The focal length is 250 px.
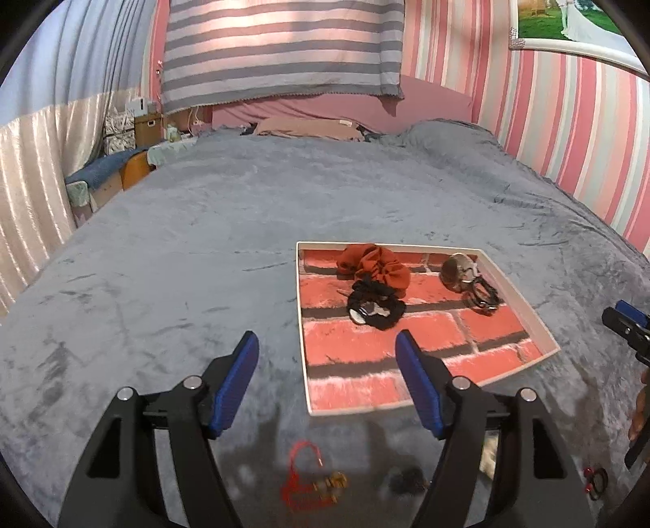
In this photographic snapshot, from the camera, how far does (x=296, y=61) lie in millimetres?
1256

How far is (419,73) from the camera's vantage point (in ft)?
4.716

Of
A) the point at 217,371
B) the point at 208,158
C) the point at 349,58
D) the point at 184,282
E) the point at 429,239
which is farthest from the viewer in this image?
the point at 349,58

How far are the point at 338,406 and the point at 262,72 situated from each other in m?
1.844

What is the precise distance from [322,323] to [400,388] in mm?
113

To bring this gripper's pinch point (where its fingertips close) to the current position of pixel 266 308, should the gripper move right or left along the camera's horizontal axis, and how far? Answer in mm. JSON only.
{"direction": "left", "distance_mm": 70}

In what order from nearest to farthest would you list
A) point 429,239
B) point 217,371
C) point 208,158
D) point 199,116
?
1. point 217,371
2. point 429,239
3. point 208,158
4. point 199,116

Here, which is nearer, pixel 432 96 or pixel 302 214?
pixel 302 214

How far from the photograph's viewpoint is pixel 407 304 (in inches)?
12.35

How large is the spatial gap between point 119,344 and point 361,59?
6.275 feet

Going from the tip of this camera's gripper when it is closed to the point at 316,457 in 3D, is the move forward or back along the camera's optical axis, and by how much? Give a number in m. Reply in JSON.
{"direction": "forward", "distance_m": 0.028}

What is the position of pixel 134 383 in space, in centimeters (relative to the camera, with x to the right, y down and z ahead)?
(-19.2, 11.7, 17.6)

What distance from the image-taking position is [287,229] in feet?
1.453

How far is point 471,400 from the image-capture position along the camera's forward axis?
2.42 inches

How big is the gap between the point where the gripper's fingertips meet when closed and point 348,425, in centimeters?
11.6

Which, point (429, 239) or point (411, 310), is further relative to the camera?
point (429, 239)

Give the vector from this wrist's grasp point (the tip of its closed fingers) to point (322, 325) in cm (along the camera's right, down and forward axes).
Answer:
(-0.3, 3.1, 14.3)

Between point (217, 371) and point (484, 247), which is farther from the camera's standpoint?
point (484, 247)

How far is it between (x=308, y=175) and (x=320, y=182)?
0.064 meters

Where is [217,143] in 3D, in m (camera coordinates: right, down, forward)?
(-0.530, -0.601, 1.037)

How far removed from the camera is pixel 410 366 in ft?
0.307

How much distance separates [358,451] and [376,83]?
75.39 inches

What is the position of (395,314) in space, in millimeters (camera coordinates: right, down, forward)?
(80, 55, 278)

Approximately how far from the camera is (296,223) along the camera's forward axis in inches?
18.35

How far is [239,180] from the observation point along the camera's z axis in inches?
24.89

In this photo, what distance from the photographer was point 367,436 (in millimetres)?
175

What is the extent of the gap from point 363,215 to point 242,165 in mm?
481
